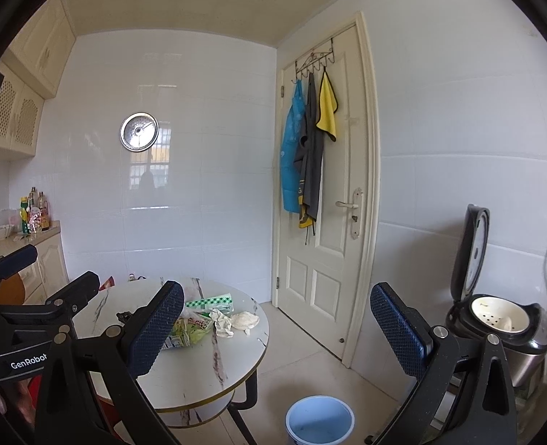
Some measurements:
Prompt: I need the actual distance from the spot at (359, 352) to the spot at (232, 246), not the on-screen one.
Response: About 1125 mm

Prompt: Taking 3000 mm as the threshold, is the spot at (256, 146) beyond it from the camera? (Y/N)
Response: N

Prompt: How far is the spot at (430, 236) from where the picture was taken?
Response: About 666 mm

